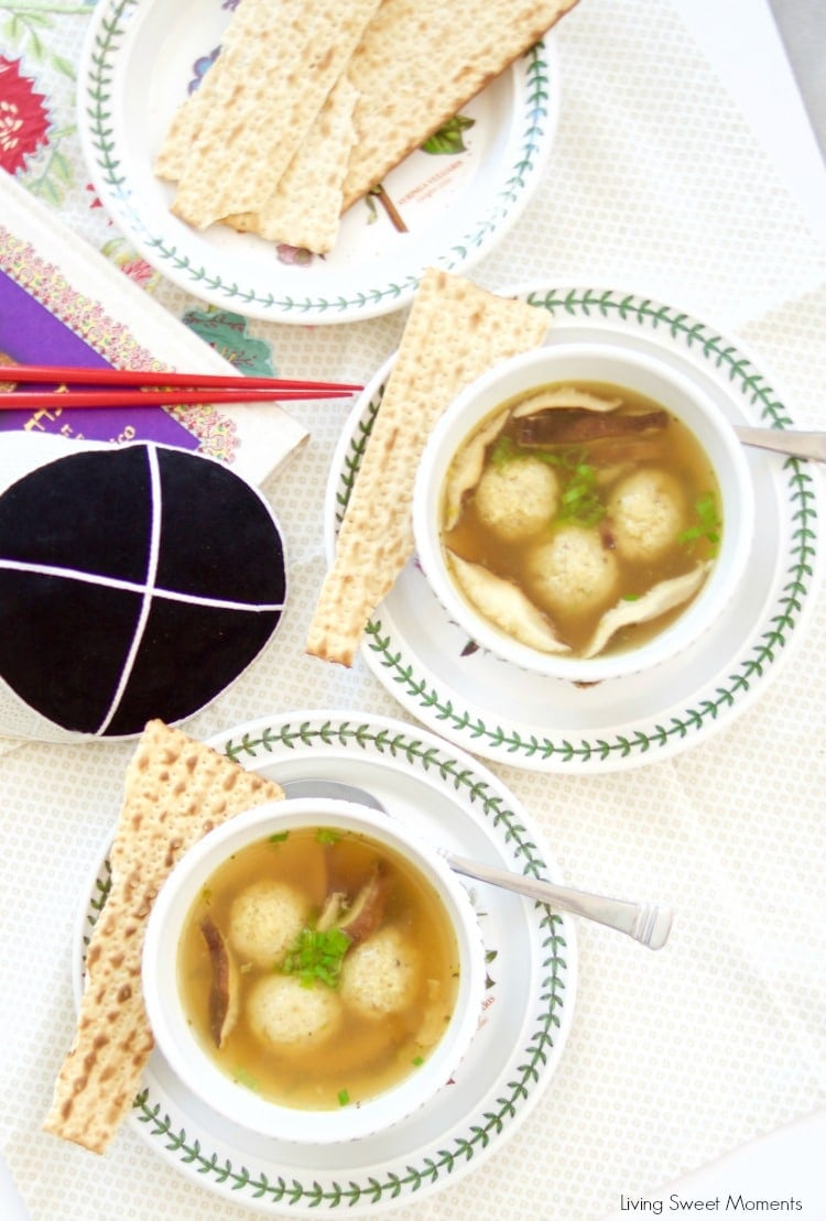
What is the real-world size of the broken matzo piece seen at [116, 940] at its longest?
A) 178 mm
B) 282 mm
C) 447 mm
D) 707 mm
A
How wide is the matzo ball seen at [647, 514], for grasping purposes?
A) 85 mm
B) 40 mm
C) 183 mm
B
the white ceramic bowl seen at [187, 1040], width
A) 277 mm
B) 140 mm
C) 70 mm
D) 36 mm
B
Determine whether the white bowl of soup seen at [314, 970] is wider than 300 mm.
A) No
B) Yes
A
